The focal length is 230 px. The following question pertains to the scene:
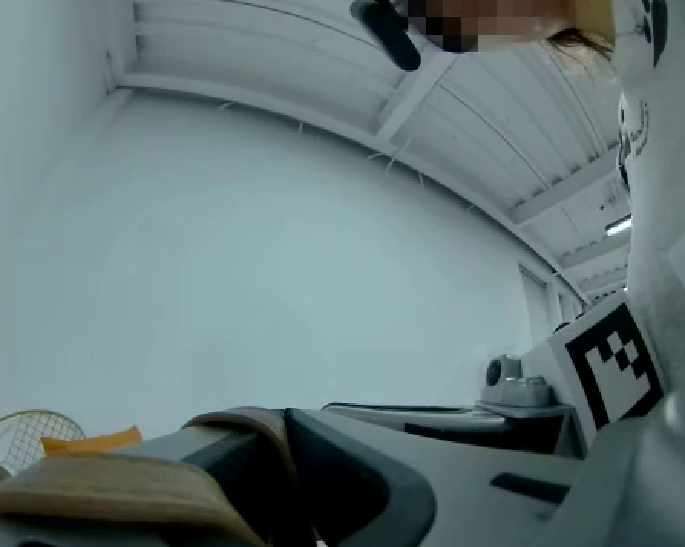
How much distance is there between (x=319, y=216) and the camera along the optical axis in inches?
55.64

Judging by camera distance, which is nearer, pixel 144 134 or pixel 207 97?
pixel 144 134

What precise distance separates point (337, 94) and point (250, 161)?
898 mm

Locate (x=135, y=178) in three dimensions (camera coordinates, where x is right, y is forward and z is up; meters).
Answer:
(-1.099, 0.921, 0.576)

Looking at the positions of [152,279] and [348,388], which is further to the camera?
[348,388]

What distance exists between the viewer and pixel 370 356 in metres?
1.243

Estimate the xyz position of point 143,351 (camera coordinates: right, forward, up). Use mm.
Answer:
(-807, 688, -316)

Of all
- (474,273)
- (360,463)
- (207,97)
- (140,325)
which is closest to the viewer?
(360,463)

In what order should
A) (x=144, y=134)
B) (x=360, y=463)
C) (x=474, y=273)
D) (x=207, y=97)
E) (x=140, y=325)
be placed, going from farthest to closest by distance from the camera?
1. (x=474, y=273)
2. (x=207, y=97)
3. (x=144, y=134)
4. (x=140, y=325)
5. (x=360, y=463)

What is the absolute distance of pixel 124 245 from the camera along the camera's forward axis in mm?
791

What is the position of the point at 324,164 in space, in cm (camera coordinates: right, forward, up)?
(-10.8, 161.0, 78.2)

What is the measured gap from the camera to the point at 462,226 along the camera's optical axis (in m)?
2.209

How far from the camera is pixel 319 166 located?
5.188 ft

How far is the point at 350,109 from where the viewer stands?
1695 millimetres

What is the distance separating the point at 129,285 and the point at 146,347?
0.298 m

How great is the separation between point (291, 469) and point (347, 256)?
1340 millimetres

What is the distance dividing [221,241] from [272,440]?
1.156m

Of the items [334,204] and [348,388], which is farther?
[334,204]

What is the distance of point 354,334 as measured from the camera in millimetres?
1241

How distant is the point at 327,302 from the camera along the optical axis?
1225mm

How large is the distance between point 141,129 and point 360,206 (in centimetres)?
157.7

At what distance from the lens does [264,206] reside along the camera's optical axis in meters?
1.252

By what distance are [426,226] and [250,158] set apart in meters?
1.420
